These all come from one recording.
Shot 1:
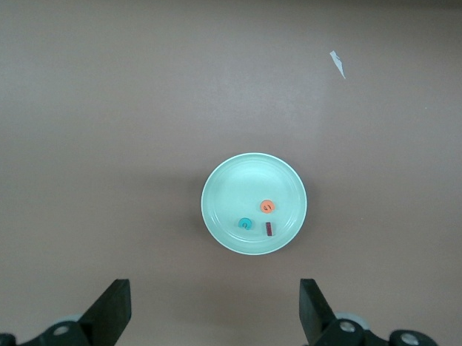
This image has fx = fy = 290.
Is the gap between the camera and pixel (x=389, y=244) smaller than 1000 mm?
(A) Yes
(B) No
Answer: (A)
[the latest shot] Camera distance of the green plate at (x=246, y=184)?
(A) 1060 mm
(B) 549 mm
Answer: (B)
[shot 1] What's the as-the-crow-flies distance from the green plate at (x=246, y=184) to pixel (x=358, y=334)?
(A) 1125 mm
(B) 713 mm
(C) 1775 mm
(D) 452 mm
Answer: (D)
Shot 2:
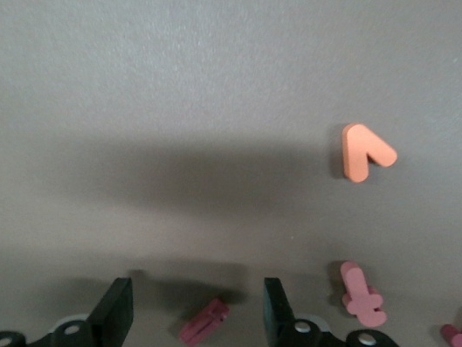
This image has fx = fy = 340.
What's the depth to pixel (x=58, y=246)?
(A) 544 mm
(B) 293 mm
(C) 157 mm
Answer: (C)
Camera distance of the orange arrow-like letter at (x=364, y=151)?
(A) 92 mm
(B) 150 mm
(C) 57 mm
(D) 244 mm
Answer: (B)
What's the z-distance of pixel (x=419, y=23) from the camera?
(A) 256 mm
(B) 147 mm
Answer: (B)
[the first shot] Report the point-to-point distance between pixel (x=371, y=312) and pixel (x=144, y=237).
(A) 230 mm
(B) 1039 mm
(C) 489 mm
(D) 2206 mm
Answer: (C)
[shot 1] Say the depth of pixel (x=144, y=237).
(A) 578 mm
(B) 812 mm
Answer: (A)
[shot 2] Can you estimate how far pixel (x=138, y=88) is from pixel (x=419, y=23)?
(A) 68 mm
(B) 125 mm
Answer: (B)
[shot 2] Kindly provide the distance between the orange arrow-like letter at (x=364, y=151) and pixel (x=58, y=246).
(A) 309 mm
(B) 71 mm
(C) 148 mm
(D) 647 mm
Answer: (C)
